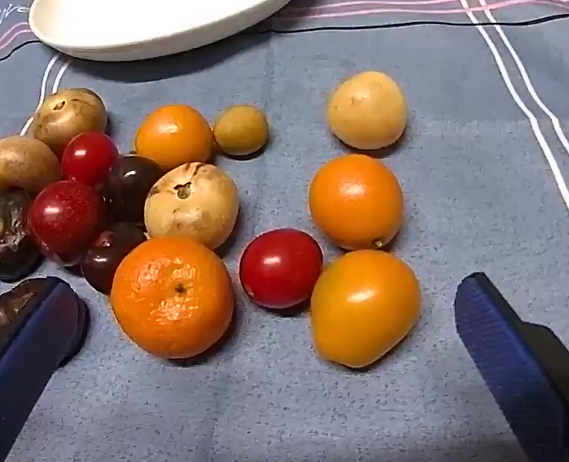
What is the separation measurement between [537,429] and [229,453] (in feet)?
0.35

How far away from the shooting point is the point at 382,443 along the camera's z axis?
0.463 feet

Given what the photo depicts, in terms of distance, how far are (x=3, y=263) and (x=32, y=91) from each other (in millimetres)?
160

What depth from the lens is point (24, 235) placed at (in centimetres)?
19.1

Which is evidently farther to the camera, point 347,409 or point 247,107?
point 247,107

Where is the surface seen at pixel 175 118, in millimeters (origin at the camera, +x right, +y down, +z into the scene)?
(-52, -53, 208)

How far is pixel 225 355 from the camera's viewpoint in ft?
0.55

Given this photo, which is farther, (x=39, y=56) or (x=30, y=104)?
(x=39, y=56)

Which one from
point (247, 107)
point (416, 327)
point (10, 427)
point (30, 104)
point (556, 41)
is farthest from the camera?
point (30, 104)

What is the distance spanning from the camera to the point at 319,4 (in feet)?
0.99

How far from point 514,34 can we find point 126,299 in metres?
0.28

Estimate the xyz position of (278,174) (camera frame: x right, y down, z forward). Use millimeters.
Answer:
(-3, -27, 218)

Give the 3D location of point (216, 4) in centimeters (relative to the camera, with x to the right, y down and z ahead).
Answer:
(-5.2, -17.4, 31.7)

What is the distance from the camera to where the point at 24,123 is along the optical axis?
0.27m

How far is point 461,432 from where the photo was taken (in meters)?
0.14

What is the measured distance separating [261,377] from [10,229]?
0.447 ft

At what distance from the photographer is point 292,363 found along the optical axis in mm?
164

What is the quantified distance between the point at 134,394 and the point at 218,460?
42 mm

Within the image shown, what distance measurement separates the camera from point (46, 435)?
0.494ft

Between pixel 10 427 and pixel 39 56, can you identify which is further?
pixel 39 56

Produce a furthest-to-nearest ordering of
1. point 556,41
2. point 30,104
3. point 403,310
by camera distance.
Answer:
point 30,104 > point 556,41 > point 403,310

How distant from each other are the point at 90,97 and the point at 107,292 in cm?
12.2

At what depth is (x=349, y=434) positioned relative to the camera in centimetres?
14.5
